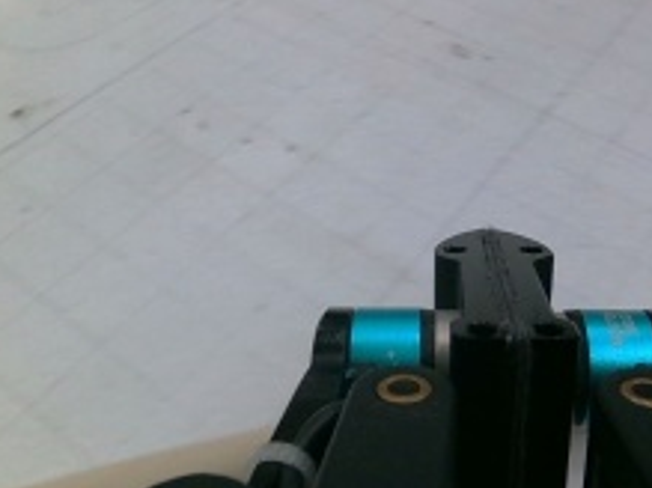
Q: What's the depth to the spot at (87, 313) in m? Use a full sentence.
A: From the lens, the spot at (87, 313) is about 0.168 meters away.
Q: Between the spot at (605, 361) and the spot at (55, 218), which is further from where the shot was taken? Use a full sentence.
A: From the camera's viewpoint, the farther of the spot at (55, 218) and the spot at (605, 361) is the spot at (55, 218).
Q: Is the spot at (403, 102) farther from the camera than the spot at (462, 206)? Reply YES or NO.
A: YES
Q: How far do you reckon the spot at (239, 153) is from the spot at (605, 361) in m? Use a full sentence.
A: The segment joining the spot at (239, 153) and the spot at (605, 361) has a length of 0.148 meters.
